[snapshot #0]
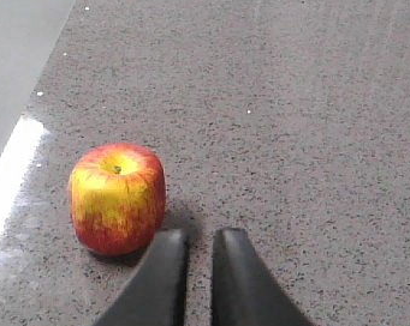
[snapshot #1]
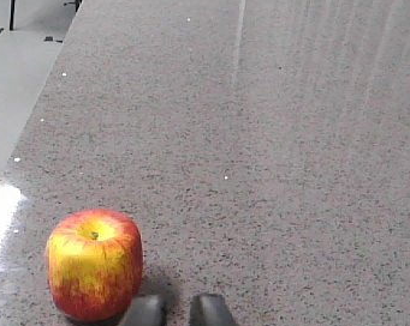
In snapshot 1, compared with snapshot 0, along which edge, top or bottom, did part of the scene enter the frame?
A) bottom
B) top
B
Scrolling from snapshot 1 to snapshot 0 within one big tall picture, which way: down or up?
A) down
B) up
A
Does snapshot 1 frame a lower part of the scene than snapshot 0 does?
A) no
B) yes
A
